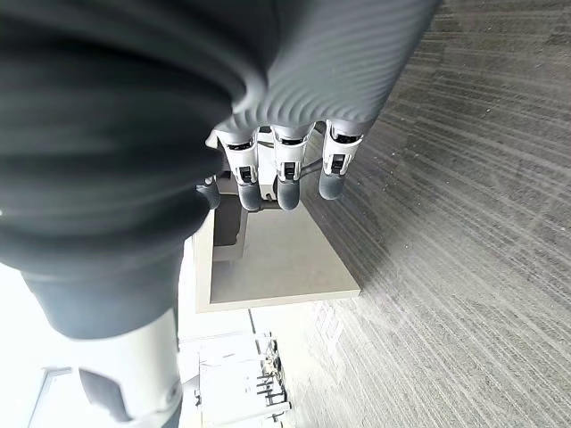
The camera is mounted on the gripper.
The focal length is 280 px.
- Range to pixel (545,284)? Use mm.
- That's 454 mm.
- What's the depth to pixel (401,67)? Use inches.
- I'd say 3.3 in.
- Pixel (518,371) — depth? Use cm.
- Estimated at 49.0 cm.
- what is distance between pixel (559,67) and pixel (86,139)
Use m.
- Approximately 0.661 m.
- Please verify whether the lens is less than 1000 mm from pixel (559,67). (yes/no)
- yes
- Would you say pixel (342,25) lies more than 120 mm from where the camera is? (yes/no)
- no
